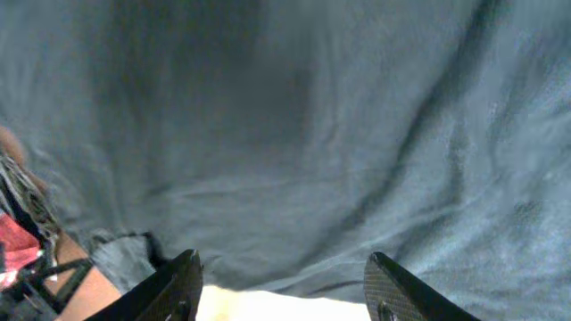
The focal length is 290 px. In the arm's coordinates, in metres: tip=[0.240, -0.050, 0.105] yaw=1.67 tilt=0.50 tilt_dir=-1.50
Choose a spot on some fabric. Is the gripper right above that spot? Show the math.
Fabric: at (300, 134)
Spot straight below the gripper: (370, 149)
Error right in the image ≈ -0.052 m
Error up in the image ≈ 0.001 m
Image right, in the arm's axes = (cos(yaw), sin(yaw)) = (cos(1.67), sin(1.67)) = (-0.099, 0.995)
Image up, in the arm's axes = (-sin(yaw), cos(yaw)) = (-0.995, -0.099)
Move = error right × image right + error up × image up = -0.052 × (-0.099, 0.995) + 0.001 × (-0.995, -0.099) = (0.004, -0.052) m
Target = tip + move = (0.240, -0.050) + (0.004, -0.052) = (0.244, -0.102) m
Distance to move = √(0.004² + (-0.052)²) = 0.052 m
Lined up (within 0.02 m)? 0.052 ≥ 0.02, so no
